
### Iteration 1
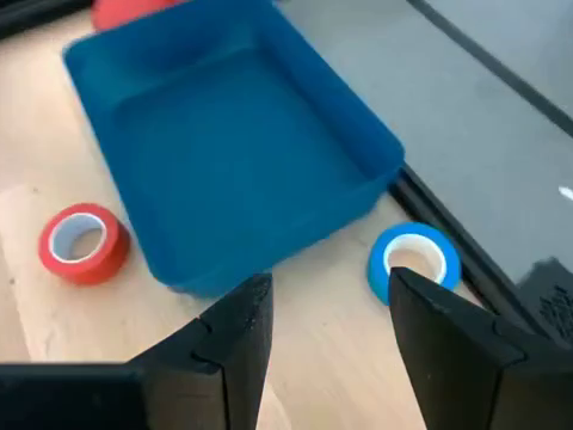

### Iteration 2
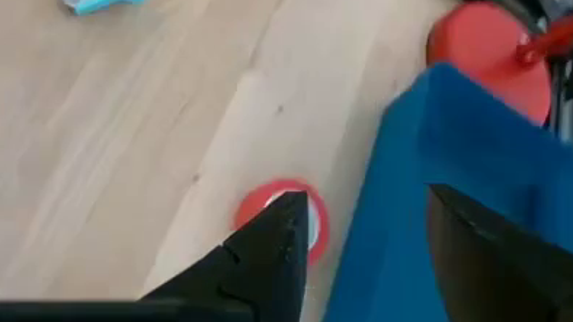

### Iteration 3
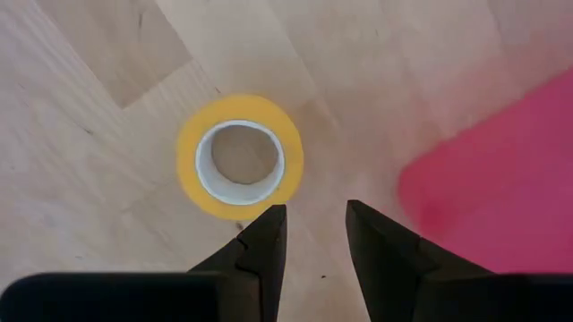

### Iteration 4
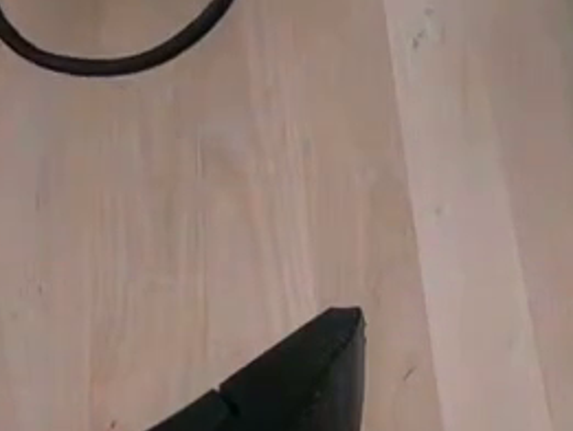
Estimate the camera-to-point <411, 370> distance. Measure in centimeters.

30.1 cm

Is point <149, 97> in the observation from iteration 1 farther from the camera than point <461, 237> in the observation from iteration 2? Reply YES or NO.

YES

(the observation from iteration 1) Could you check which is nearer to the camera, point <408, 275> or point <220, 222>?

point <408, 275>

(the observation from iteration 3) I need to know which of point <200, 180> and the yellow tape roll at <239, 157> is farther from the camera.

the yellow tape roll at <239, 157>

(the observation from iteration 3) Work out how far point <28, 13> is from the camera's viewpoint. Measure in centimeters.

13.8 cm

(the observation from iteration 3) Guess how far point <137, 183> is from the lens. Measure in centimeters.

16.4 cm

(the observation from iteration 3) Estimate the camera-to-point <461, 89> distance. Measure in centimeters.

15.7 cm

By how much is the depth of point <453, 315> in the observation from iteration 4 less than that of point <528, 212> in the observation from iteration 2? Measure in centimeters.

12.5 cm

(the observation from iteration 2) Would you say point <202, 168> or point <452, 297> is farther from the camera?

point <202, 168>

